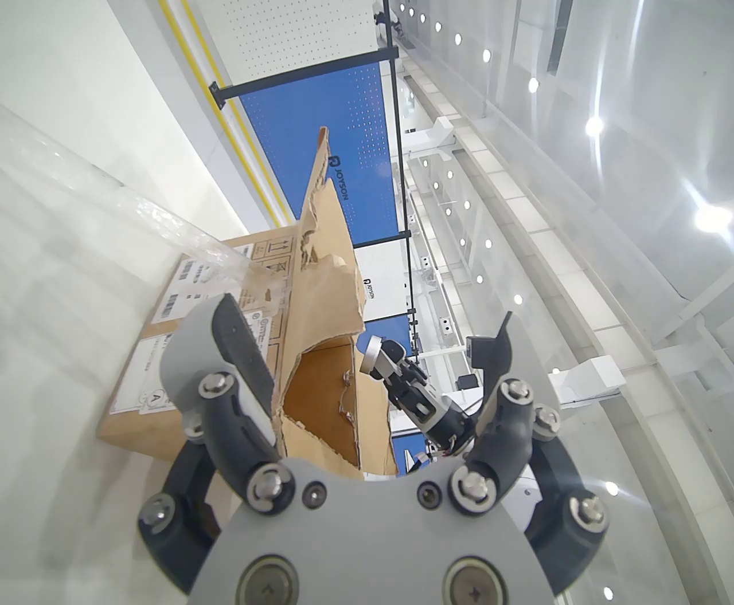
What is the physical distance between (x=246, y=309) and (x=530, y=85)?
8262mm

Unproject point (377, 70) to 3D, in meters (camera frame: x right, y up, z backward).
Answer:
(0.022, 1.506, -1.713)

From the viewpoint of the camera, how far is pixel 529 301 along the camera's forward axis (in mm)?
5840

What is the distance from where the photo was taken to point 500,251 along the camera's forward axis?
6.527 metres

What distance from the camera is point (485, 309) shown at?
6.879m

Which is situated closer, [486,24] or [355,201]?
[355,201]

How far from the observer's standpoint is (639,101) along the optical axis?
3585mm

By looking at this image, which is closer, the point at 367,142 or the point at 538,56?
the point at 367,142

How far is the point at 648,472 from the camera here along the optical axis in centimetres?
378.6

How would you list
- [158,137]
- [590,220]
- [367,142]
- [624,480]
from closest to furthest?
[158,137], [367,142], [624,480], [590,220]

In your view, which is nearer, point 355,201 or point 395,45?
point 395,45

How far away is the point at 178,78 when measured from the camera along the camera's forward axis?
1315mm

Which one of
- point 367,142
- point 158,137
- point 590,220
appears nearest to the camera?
point 158,137

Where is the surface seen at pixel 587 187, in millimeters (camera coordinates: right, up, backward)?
(3995, 2163, -4930)

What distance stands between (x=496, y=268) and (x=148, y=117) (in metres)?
7.100

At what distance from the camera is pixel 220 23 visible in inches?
55.68

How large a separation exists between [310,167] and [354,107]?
1.769ft

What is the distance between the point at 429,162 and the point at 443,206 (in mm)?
1635

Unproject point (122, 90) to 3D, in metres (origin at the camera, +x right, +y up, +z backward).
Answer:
(-0.294, 0.247, -0.291)

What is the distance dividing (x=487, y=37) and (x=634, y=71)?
448.3 cm

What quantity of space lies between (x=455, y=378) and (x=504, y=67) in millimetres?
7707

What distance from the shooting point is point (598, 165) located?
15.171ft

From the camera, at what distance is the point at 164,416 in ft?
0.678
